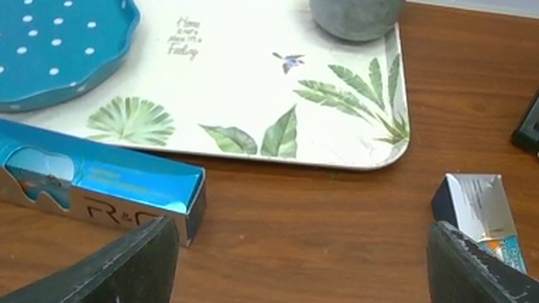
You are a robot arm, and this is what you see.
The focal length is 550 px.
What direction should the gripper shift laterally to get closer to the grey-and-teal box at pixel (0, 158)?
Left.
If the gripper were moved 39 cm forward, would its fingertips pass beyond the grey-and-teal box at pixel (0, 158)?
Yes.
